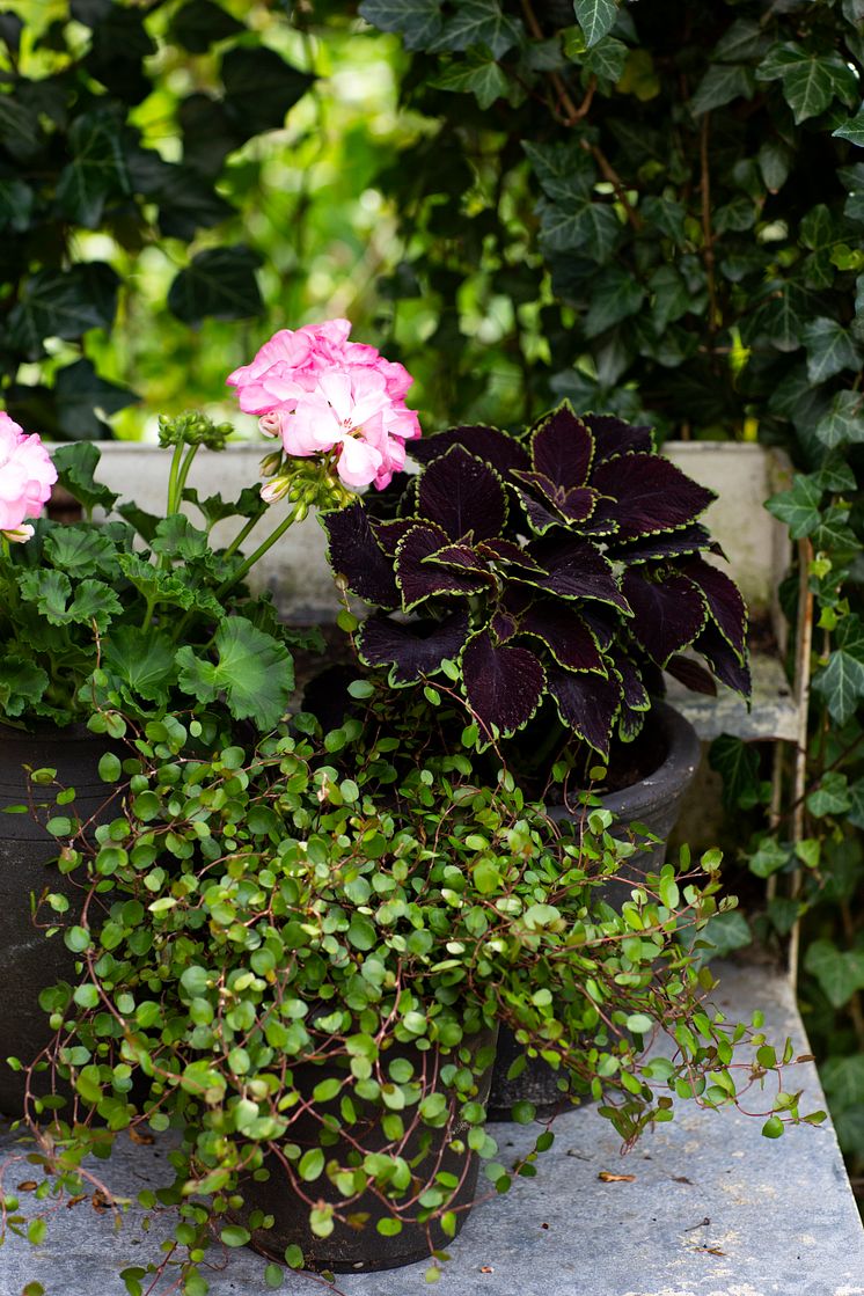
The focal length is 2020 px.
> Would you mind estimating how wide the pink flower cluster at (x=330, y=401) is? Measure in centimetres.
Approximately 9.7 cm.
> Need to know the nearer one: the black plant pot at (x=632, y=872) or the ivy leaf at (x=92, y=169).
That's the black plant pot.
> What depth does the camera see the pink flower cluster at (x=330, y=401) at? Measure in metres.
Approximately 1.109 m.
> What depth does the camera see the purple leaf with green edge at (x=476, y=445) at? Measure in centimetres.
It's about 124.7 cm away.
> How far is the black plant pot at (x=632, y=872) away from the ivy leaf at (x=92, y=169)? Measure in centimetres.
Just about 68.7 cm.
